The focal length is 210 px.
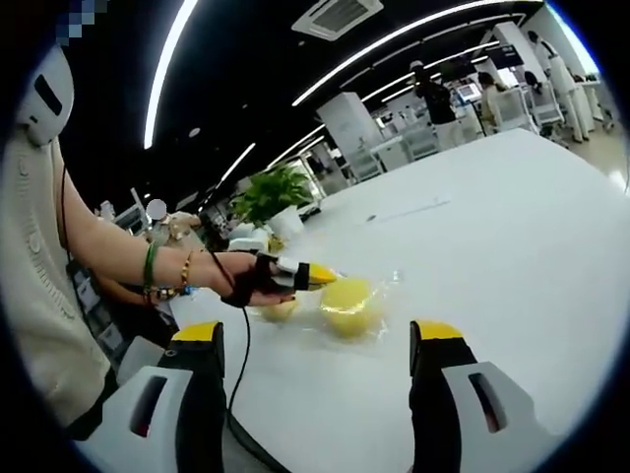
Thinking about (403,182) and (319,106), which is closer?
(403,182)

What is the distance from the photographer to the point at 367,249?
0.464 meters

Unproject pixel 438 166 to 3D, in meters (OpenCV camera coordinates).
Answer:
(0.489, -0.269, 0.699)

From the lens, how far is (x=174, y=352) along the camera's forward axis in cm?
6.6

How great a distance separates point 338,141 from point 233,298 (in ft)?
18.640

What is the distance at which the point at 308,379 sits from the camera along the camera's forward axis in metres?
0.227

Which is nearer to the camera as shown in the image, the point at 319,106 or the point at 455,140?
the point at 455,140

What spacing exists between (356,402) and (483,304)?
182 millimetres

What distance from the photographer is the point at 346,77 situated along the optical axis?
418.4 centimetres

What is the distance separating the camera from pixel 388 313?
26.5 cm

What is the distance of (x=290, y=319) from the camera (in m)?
0.381

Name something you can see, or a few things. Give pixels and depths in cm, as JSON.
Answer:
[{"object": "round yellow block", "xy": [346, 301], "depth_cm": 28.3}, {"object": "potted plant", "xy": [271, 192], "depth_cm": 87.1}]

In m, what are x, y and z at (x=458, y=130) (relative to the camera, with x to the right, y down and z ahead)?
(1.801, -1.305, 1.949)

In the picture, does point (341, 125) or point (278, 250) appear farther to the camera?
point (341, 125)

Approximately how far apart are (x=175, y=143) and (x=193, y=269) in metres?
3.852

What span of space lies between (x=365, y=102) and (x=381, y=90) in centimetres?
65.6

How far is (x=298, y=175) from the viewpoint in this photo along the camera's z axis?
92.0cm

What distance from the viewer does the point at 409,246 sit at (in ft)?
1.236
